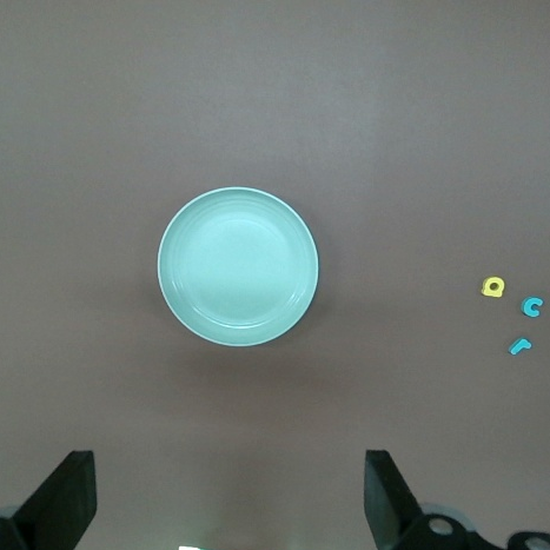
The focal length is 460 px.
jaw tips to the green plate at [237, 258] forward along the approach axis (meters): 0.423
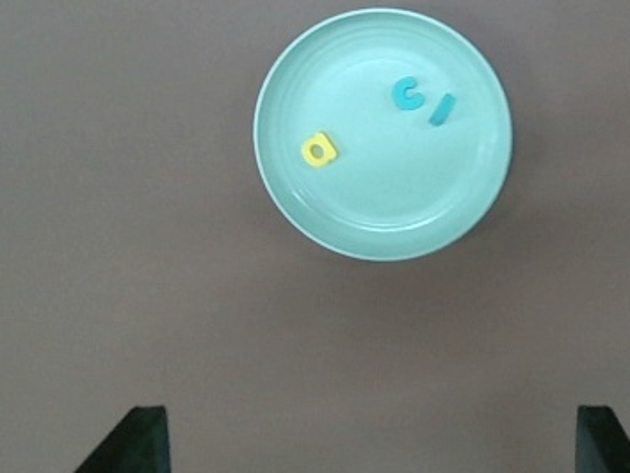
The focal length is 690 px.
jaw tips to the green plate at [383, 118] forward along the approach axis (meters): 0.392
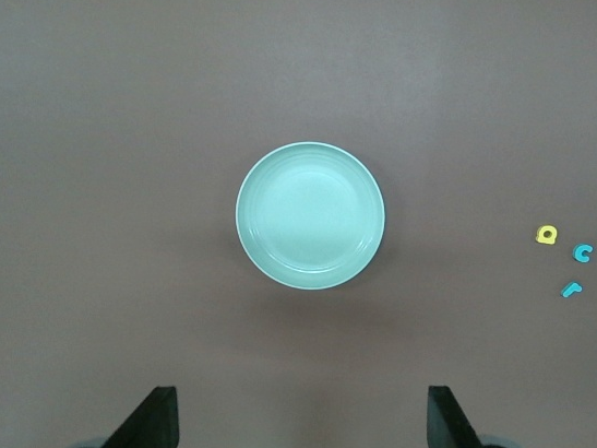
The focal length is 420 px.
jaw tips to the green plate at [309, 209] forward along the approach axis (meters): 0.424
